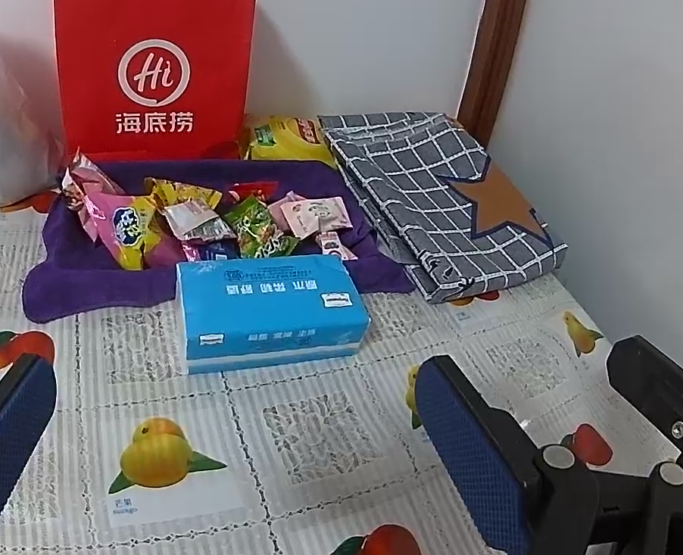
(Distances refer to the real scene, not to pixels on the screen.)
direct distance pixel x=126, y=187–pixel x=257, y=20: 0.303 meters
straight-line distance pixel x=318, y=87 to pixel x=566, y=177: 0.435 meters
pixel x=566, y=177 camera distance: 0.696 meters
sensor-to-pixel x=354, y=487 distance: 0.333 meters
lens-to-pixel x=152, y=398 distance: 0.347 meters
